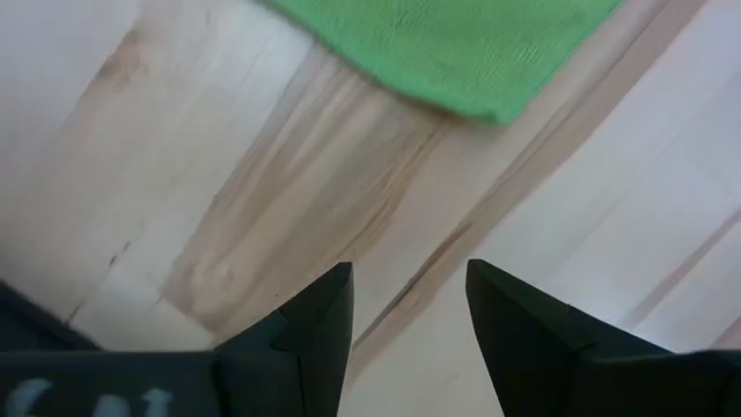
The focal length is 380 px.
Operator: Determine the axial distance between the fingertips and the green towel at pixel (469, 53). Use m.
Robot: 0.049
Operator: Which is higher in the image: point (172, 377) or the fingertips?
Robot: the fingertips
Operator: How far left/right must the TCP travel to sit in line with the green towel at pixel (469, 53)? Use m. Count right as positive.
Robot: +0.024
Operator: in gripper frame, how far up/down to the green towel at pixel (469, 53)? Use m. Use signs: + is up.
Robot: +0.063
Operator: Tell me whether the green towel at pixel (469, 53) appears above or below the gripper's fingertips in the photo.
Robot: above
